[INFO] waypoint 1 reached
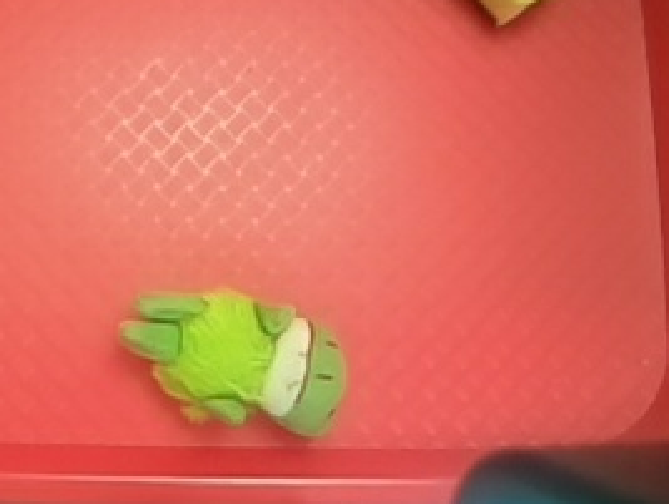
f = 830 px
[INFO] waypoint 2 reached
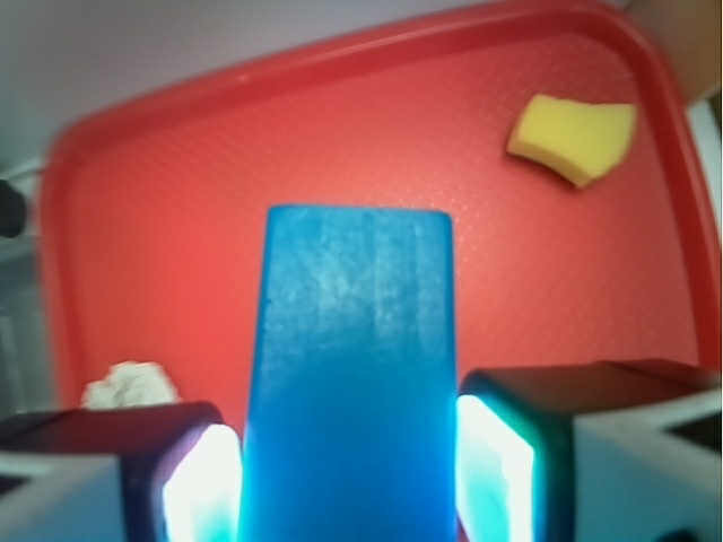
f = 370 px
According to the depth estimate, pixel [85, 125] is 26.6 centimetres from the camera.
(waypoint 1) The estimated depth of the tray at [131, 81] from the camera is 30.9 centimetres.
